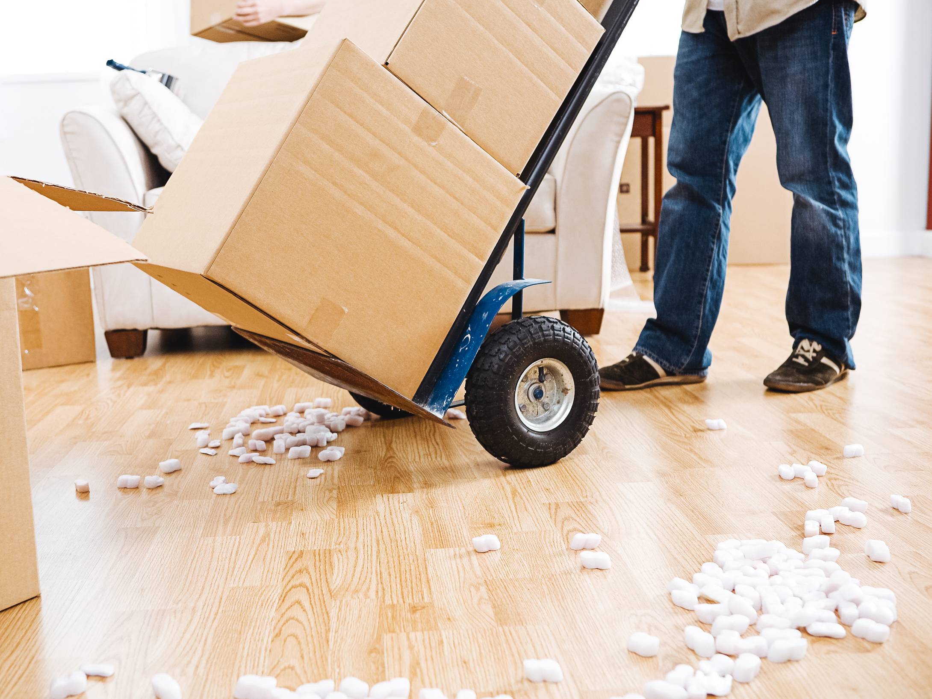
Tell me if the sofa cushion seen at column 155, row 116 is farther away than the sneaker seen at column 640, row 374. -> yes
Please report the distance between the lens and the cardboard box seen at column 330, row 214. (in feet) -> Roughly 7.4 feet.
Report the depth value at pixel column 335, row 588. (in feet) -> That's 6.8 feet.
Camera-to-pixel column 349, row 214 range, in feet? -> 7.4 feet.
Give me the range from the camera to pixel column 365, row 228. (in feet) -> Somewhere near 7.5 feet.
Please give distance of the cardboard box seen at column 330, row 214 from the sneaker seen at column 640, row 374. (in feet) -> About 3.5 feet, straight-line.
